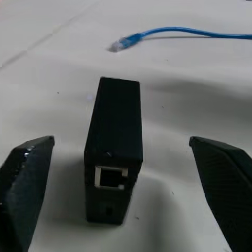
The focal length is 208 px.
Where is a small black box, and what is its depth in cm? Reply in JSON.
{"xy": [113, 147], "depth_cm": 7.4}
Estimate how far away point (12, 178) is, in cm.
6.2
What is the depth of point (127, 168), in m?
0.074
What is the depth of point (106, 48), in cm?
23.4
